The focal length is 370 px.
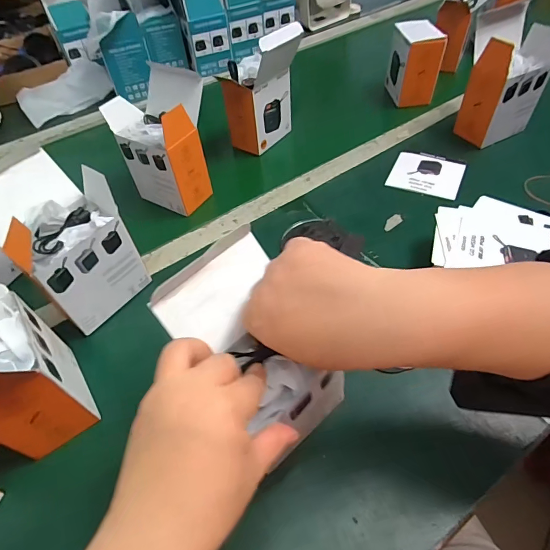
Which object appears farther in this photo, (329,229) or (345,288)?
(329,229)

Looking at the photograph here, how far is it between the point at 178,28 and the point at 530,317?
0.856m

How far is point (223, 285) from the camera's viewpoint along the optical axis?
0.278 m

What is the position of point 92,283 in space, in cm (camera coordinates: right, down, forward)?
(-19.5, 0.9, 39.9)

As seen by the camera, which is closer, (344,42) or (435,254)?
(435,254)

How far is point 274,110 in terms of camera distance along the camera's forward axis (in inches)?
24.25

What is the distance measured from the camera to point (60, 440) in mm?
342

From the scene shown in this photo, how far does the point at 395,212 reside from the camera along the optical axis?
1.707 ft

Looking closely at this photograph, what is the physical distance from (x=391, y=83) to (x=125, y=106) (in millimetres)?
498

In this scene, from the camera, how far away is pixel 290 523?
0.300m

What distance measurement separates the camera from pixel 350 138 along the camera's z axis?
852 mm

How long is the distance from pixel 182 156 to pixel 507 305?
42.2 centimetres

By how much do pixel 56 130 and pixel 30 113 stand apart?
62 millimetres

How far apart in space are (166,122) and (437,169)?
39.6cm

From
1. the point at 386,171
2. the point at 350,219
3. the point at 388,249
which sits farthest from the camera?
the point at 386,171

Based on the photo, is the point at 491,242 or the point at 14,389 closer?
the point at 14,389

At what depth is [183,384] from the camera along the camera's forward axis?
7.98 inches

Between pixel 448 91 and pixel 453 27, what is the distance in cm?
11.4

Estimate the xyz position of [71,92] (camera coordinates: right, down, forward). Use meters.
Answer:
(-0.417, -0.373, 0.763)

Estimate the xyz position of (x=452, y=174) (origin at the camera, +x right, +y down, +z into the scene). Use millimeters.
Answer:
(264, -149, 555)

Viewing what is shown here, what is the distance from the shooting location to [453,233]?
41.5cm

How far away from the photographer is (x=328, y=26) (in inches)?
40.35

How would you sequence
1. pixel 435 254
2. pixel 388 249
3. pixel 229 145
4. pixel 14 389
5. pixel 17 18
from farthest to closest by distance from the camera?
pixel 17 18, pixel 229 145, pixel 388 249, pixel 435 254, pixel 14 389
